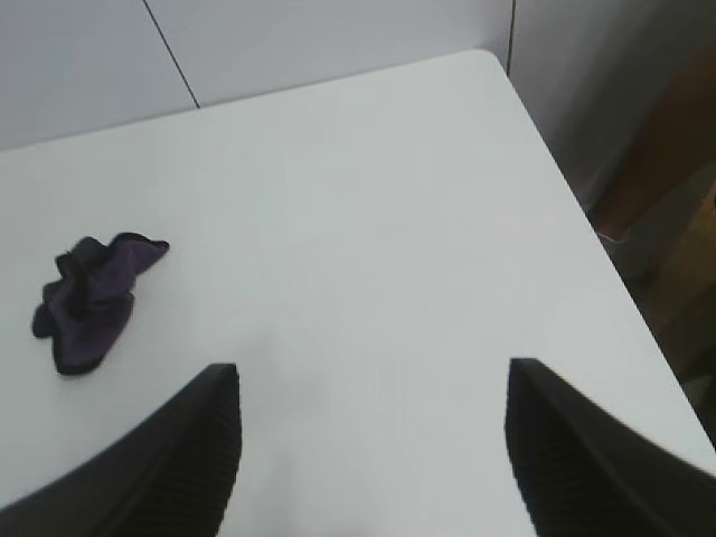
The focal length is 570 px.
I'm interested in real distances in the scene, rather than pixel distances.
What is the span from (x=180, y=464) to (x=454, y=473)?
12.44 inches

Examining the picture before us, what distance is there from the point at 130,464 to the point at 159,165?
58.7 centimetres

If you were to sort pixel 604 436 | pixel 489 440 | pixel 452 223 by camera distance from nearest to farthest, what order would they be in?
pixel 604 436, pixel 489 440, pixel 452 223

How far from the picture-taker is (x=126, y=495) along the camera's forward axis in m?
0.07

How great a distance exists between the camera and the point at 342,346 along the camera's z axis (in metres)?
0.44

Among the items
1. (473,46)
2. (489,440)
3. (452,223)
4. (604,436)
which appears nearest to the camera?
(604,436)

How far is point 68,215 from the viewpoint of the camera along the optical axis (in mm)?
585

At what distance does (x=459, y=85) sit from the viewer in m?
0.66

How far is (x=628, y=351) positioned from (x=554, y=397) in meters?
0.36

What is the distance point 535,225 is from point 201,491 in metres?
0.45

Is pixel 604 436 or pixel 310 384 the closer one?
pixel 604 436

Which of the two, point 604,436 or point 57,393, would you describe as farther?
point 57,393

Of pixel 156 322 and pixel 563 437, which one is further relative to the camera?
pixel 156 322

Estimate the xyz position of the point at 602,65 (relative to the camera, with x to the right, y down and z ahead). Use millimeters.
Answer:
(314, -249, 755)

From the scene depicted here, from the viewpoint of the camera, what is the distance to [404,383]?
16.46 inches

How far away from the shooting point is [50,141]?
0.67 m

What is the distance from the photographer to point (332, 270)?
49.5 centimetres

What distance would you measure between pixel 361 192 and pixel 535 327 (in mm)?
212

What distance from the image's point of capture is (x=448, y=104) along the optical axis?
63.3 cm

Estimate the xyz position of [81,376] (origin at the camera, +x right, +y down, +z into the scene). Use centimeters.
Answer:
(-22.0, 9.5, 45.4)

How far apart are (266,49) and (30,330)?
36.9cm

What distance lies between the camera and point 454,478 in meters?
0.37

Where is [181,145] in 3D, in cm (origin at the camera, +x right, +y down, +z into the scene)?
(-20.0, -12.2, 64.1)
